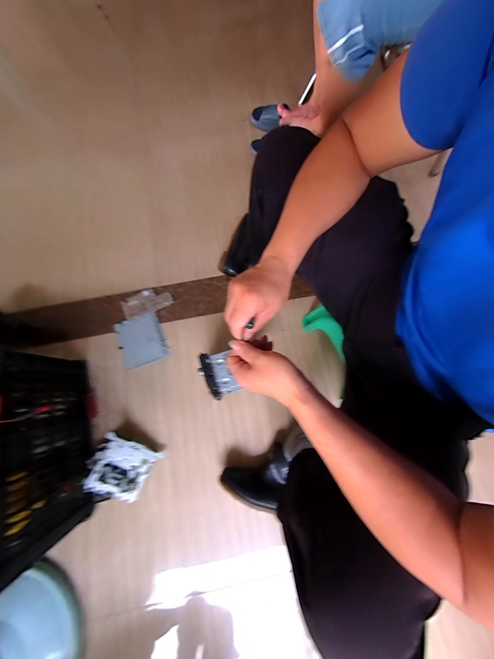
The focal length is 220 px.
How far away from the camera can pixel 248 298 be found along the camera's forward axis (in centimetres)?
27.4

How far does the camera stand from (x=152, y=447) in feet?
2.268

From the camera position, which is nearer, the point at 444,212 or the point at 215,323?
the point at 444,212

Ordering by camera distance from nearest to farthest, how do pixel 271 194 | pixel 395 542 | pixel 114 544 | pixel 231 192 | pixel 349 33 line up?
1. pixel 395 542
2. pixel 271 194
3. pixel 349 33
4. pixel 114 544
5. pixel 231 192

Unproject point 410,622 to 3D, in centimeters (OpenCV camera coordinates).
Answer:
(17.1, 30.6, 22.5)

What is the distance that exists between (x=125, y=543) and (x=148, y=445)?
273 millimetres

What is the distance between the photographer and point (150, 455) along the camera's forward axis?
0.665 meters

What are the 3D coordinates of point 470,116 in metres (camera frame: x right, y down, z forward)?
(0.184, -0.176, 0.178)

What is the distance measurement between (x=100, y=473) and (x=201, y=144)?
180.6 centimetres

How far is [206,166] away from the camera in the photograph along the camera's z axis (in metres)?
1.533

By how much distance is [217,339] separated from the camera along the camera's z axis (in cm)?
79.7

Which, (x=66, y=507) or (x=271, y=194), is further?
(x=66, y=507)

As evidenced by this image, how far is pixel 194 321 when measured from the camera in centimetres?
79.9

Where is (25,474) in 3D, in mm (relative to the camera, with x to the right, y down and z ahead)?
(-508, 333, 493)

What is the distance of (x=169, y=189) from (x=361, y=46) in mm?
1342

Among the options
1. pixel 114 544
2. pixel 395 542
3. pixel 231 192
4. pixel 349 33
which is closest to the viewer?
pixel 395 542

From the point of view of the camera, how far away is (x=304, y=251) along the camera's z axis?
0.314 meters

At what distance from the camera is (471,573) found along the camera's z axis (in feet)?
0.597

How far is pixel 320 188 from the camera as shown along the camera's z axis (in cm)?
30.9

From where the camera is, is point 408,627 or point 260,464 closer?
point 408,627

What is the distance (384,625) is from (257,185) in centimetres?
63.7

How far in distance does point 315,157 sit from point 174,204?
1.681m

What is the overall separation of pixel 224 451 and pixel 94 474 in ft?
1.225
